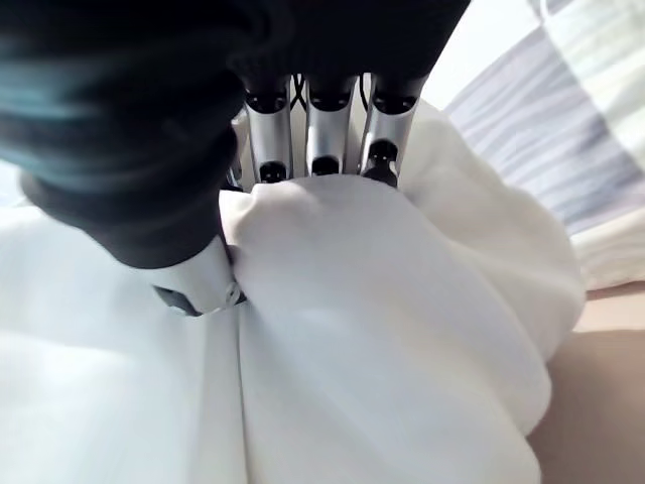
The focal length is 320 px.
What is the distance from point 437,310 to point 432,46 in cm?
7.0

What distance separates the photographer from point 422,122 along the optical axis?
15.7 centimetres

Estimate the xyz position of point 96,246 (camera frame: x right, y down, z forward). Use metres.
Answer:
(-0.091, -0.005, 0.138)

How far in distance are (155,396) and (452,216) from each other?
0.135 m

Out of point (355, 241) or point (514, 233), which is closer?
point (355, 241)

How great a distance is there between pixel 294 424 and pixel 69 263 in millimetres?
118

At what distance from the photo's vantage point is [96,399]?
0.366 ft

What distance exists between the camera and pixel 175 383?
10.4 centimetres

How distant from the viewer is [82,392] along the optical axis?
11.5cm

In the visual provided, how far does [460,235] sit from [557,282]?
46mm

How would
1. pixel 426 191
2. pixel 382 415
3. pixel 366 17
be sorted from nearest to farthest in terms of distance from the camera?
pixel 366 17
pixel 382 415
pixel 426 191

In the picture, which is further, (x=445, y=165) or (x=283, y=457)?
(x=445, y=165)

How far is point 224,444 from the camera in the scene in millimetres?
97

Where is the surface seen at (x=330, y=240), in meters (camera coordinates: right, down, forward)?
(0.007, -0.005, 0.101)

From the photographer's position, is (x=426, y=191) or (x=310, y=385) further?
(x=426, y=191)

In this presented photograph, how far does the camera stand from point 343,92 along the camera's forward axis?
108mm

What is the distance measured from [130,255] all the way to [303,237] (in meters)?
0.049

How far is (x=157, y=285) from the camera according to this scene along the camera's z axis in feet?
0.303

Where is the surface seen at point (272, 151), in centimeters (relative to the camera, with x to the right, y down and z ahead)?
(-1.3, -3.9, 11.7)

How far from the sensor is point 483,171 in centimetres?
15.4

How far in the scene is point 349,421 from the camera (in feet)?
0.313

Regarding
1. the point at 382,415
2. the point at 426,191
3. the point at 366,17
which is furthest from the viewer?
the point at 426,191

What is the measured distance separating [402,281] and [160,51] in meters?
0.082
